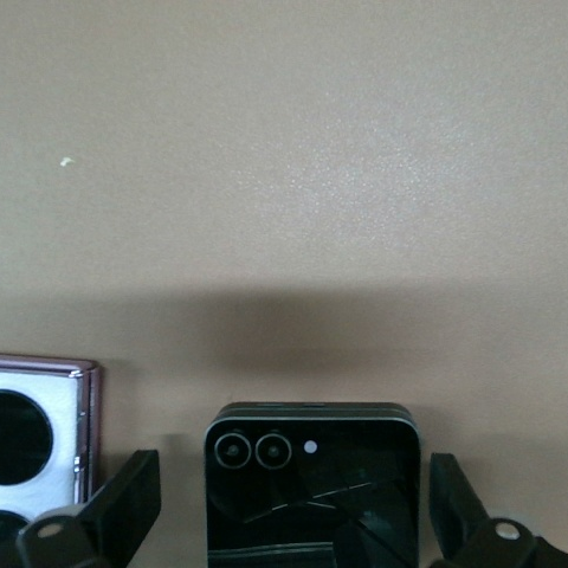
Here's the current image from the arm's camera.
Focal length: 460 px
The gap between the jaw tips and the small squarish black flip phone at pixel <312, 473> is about 1.5 centimeters.
